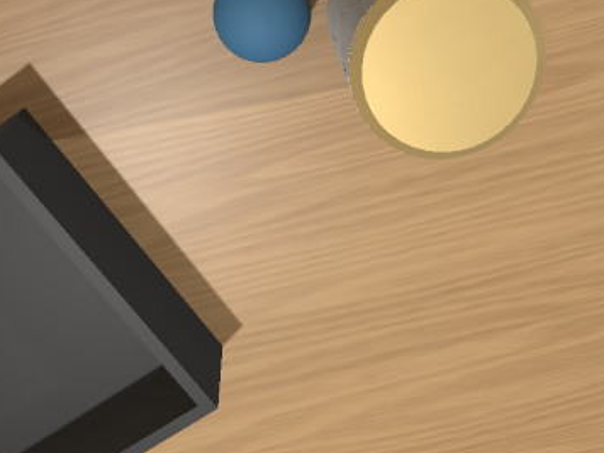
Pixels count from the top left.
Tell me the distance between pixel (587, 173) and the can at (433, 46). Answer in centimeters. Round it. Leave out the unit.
18
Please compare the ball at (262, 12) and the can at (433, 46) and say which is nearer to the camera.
can
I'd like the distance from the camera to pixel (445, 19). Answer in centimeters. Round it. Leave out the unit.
30
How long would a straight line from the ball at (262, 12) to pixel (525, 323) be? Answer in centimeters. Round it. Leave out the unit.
22
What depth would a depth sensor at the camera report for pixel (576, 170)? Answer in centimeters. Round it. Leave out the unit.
45
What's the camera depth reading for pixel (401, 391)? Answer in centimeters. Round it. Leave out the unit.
50
